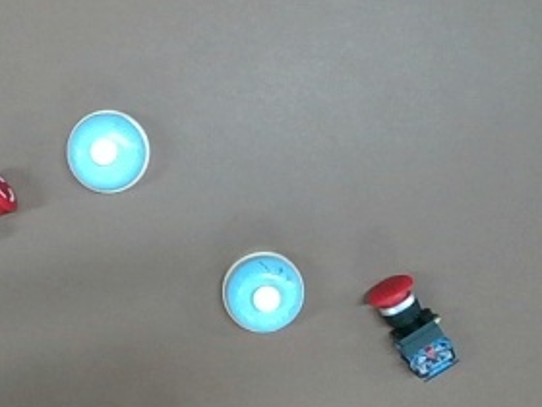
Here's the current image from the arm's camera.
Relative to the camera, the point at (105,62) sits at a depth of 58 cm.
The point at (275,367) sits 60 cm from the camera.
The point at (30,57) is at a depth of 57 cm.
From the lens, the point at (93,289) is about 58 cm away.
